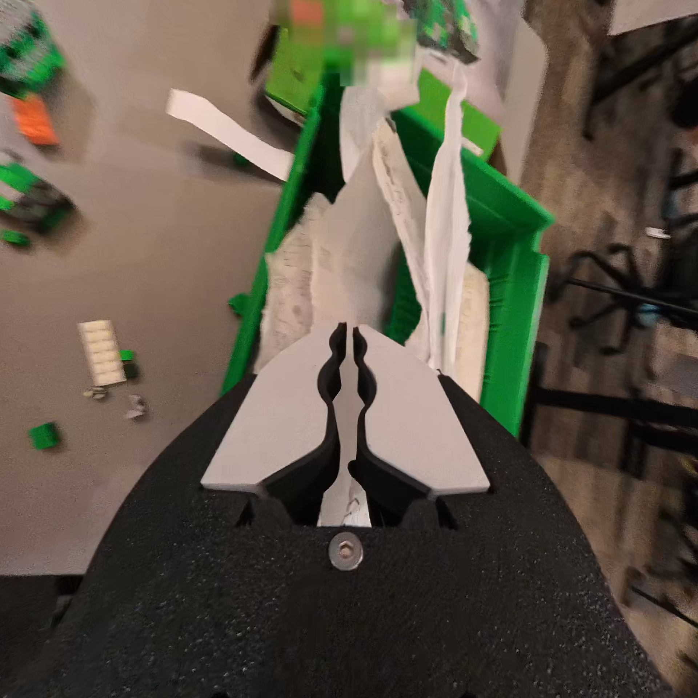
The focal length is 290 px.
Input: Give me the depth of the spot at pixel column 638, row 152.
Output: 196cm
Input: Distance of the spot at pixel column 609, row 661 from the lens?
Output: 4cm
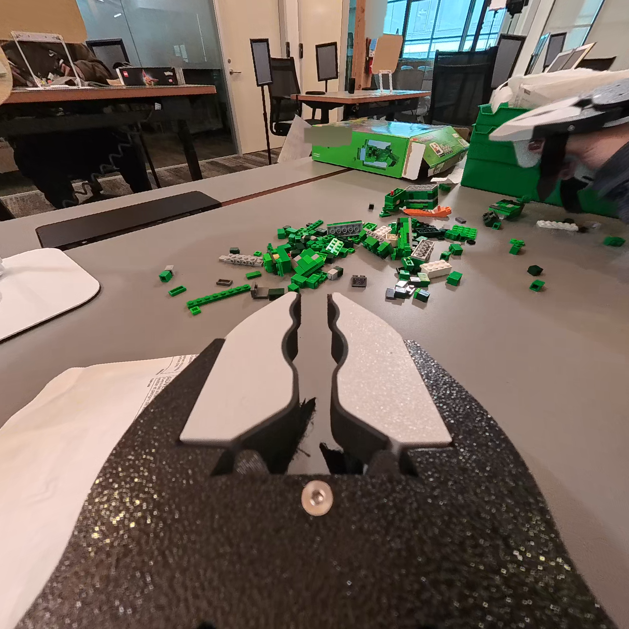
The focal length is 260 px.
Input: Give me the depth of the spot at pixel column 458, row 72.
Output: 168cm
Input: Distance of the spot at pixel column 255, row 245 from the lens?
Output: 35cm
